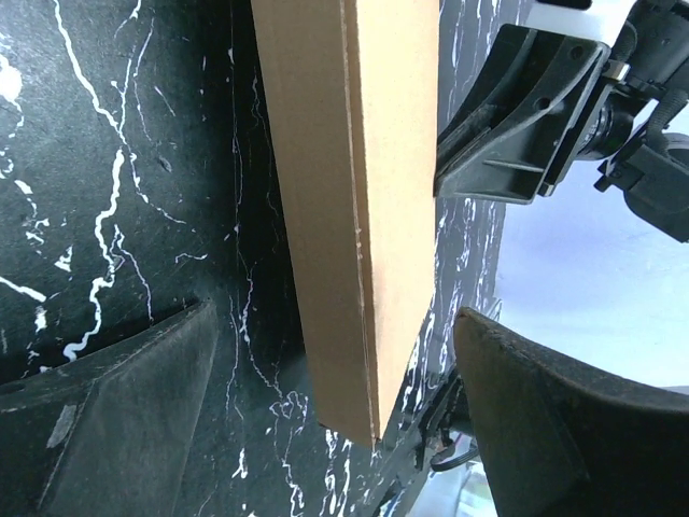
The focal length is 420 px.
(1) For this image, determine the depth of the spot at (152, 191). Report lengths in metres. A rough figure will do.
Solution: approximately 0.12 m
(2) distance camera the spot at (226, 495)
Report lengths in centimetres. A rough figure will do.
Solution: approximately 18 cm
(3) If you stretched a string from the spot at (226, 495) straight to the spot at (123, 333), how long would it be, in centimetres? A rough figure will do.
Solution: approximately 10 cm
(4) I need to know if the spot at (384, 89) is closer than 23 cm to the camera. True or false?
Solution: true
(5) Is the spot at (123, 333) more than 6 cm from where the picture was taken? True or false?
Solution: true
